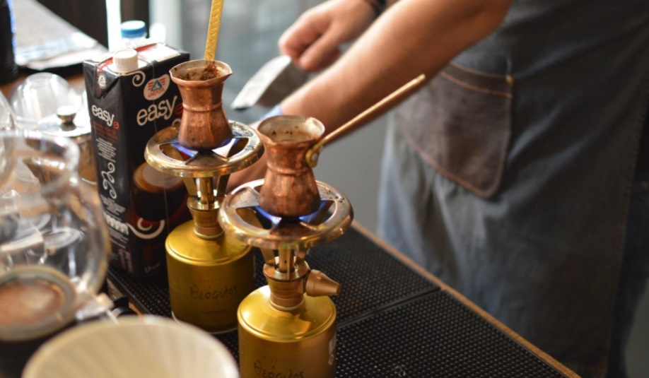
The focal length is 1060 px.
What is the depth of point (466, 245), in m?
1.724
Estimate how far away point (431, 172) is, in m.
1.764
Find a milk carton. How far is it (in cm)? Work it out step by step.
Pixel: (121, 153)
Opposite edges: (130, 51), (143, 280)
Apparent size = √((143 − 130)² + (280 − 51)²) = 229 px
True size ≈ 23.4 cm
Distance = focal length × true size ÷ apparent size = 1060 × 23.4 ÷ 229 = 108.3 cm
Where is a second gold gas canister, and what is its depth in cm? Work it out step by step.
Pixel: (207, 278)
Opposite edges: (190, 221), (224, 331)
Apparent size = √((224 − 190)² + (331 − 221)²) = 115 px
True size ≈ 11.2 cm
Distance = focal length × true size ÷ apparent size = 1060 × 11.2 ÷ 115 = 103.2 cm
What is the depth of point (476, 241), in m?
1.695
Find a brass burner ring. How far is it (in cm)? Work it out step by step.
Pixel: (285, 227)
Opposite edges: (218, 217), (350, 220)
Apparent size = √((350 − 218)² + (220 − 217)²) = 132 px
True size ≈ 11.2 cm
Distance = focal length × true size ÷ apparent size = 1060 × 11.2 ÷ 132 = 89.9 cm
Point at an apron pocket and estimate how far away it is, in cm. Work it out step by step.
Pixel: (462, 126)
Opposite edges: (442, 70), (486, 197)
Apparent size = √((486 − 442)² + (197 − 70)²) = 134 px
True size ≈ 20.6 cm
Distance = focal length × true size ÷ apparent size = 1060 × 20.6 ÷ 134 = 163.0 cm
